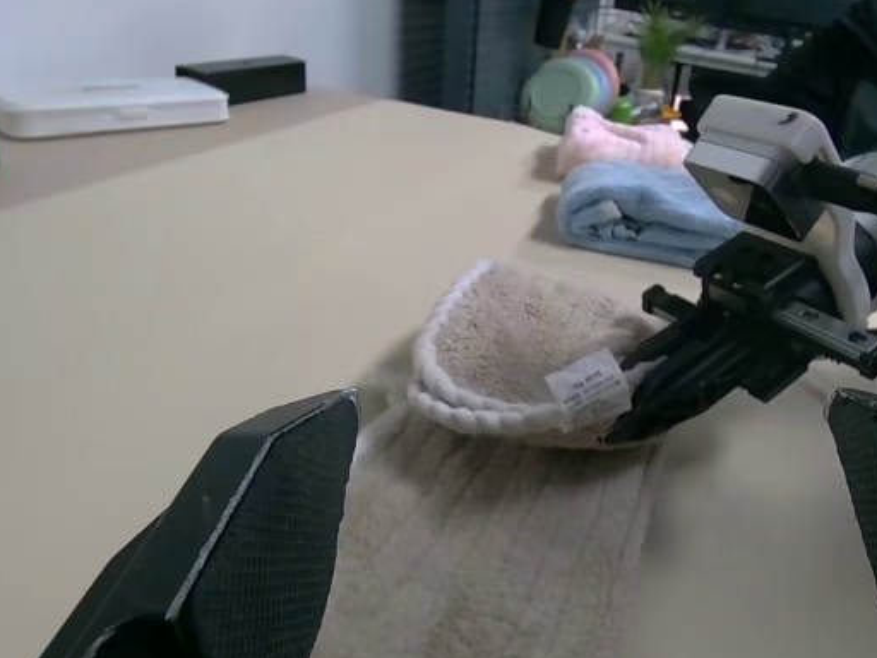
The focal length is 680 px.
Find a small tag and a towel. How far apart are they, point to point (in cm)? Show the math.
Small tag: at (590, 389), depth ≈ 24.8 cm
Towel: at (639, 213), depth ≈ 48.6 cm
Offset across the image ≈ 12.8 cm
Depth offset = 48.6 − 24.8 = 23.8 cm
Straight-line distance = √(offset across the image² + depth offset²) = √(12.8² + 23.8²) = 27.0 cm
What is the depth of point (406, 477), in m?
0.243
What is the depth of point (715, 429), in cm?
30.1
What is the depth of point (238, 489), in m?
0.067
